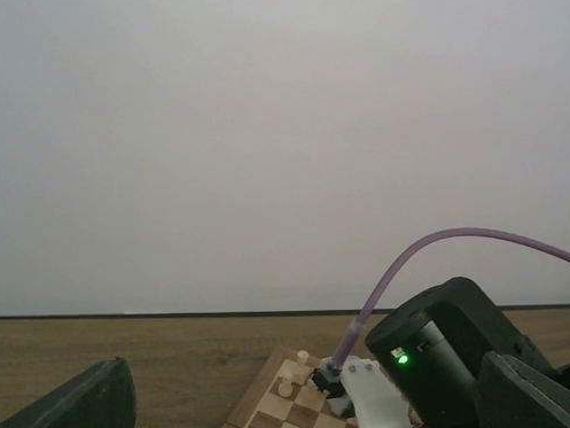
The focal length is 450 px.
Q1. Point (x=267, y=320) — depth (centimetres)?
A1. 66.9

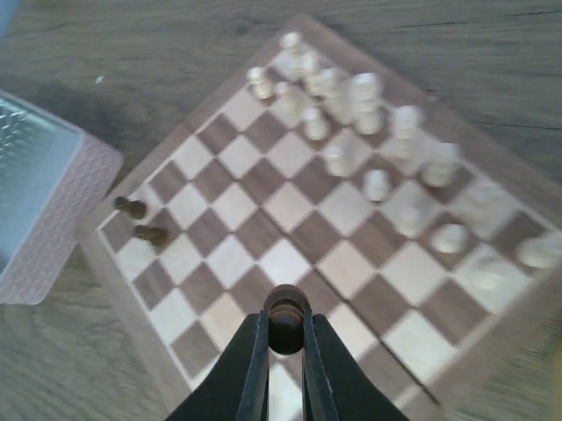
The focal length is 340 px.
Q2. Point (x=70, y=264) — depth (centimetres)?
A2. 33.1

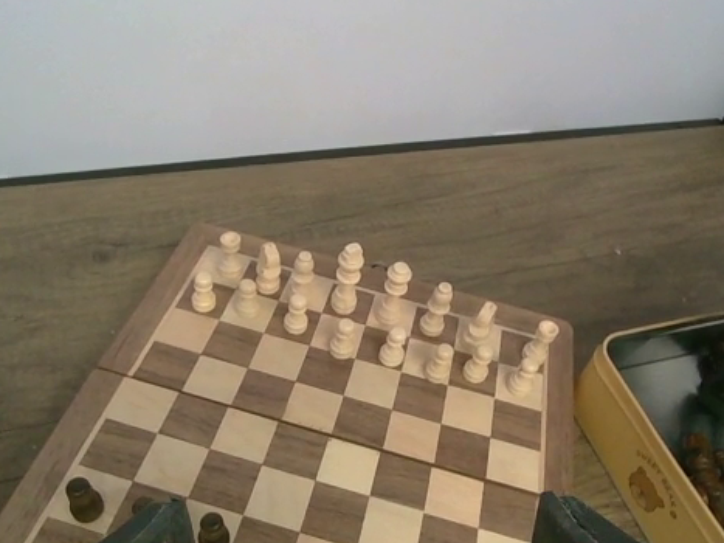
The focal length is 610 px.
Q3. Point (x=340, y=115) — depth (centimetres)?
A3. 59.5

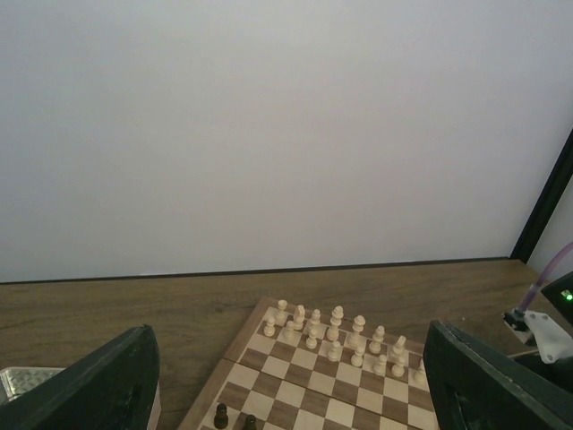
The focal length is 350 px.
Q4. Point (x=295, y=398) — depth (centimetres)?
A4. 41.7

